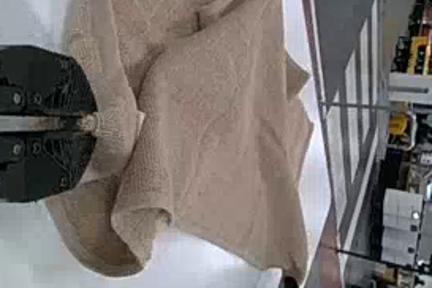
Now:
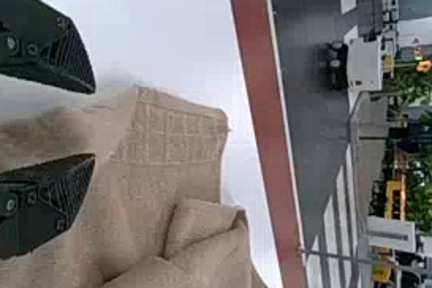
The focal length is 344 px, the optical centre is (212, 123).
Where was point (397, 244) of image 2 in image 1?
[417, 97]
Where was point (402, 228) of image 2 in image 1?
[424, 82]
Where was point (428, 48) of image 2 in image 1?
out of view
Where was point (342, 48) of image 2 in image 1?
out of view
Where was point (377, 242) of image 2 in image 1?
[396, 97]
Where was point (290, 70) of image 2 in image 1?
out of view
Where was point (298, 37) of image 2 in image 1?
out of view
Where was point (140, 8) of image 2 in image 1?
out of view
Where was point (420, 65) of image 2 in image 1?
out of view
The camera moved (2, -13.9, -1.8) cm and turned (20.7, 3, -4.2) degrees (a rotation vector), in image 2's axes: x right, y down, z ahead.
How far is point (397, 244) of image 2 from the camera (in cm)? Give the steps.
In image 1: (417, 97)
Lens distortion: small
With the camera's turn undone = (417, 97) rotated by (-20.7, -3, 4.2) degrees = (399, 238)
Disparity in y = 238 - 244 = -6 px, too small to triangulate
Depth by eye ~ 644.1 cm
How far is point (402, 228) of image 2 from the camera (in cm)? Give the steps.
In image 1: (424, 82)
Lens distortion: small
With the camera's turn undone = (424, 82) rotated by (-20.7, -3, 4.2) degrees = (404, 223)
Disparity in y = 223 - 228 = -5 px, too small to triangulate
Depth by eye ~ 652.3 cm
